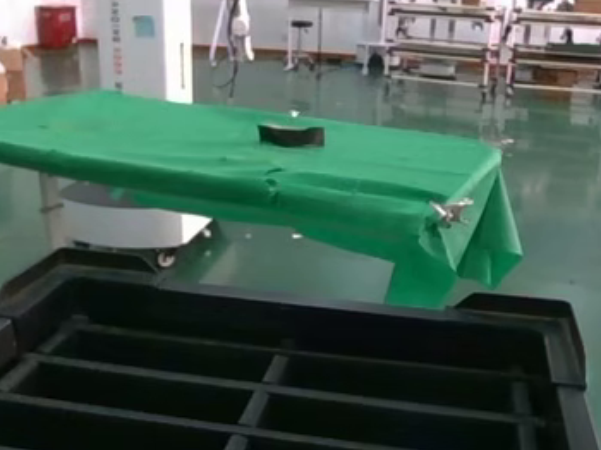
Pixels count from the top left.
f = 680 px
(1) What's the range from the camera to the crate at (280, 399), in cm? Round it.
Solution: About 37 centimetres from the camera.
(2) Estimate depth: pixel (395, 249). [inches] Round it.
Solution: About 42 inches from the camera.
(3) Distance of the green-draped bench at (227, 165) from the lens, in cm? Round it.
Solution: It's about 122 centimetres away.
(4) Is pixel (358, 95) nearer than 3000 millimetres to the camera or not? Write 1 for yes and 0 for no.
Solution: 0
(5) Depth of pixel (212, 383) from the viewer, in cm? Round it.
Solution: Its depth is about 38 centimetres.
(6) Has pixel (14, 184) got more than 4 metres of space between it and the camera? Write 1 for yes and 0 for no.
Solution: 0
